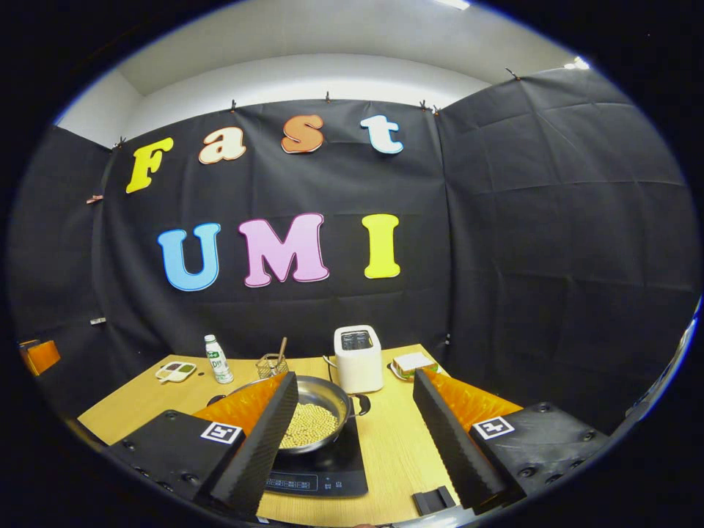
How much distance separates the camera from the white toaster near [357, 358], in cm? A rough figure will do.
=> 58 centimetres.
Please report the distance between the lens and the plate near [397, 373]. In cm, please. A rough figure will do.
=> 67 centimetres.
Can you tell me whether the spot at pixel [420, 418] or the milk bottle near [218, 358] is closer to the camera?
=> Pretty sure it's the spot at pixel [420, 418].
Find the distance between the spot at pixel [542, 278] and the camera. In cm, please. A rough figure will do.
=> Looks like 69 centimetres.
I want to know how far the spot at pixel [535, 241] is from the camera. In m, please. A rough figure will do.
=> The depth is 0.71 metres.
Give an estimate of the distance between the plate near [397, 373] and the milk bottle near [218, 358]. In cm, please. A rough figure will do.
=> It comes to 60 centimetres.
